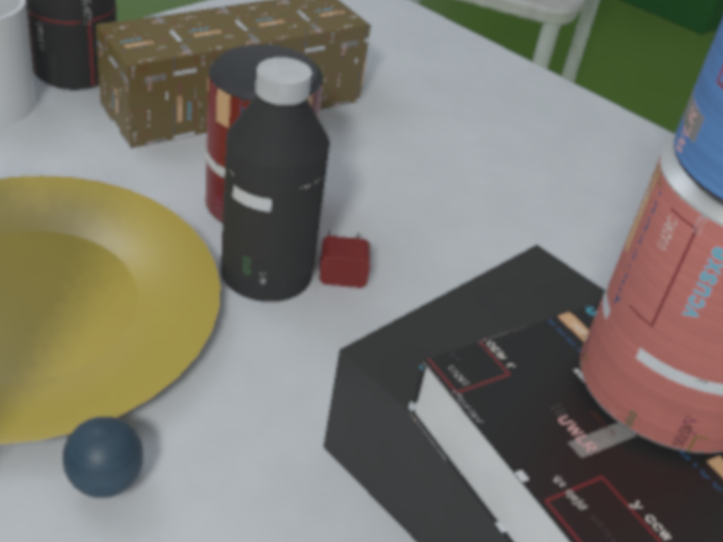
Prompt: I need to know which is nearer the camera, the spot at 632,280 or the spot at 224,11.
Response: The spot at 632,280.

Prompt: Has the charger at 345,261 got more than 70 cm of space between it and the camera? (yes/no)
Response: No.

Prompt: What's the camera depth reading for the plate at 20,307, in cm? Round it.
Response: About 53 cm.

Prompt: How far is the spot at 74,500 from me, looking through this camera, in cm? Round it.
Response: About 44 cm.

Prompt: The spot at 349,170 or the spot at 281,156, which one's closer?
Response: The spot at 281,156.

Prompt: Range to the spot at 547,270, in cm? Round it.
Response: About 51 cm.

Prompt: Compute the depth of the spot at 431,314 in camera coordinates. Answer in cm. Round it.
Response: About 47 cm.

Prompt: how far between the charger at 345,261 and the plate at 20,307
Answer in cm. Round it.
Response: About 20 cm.

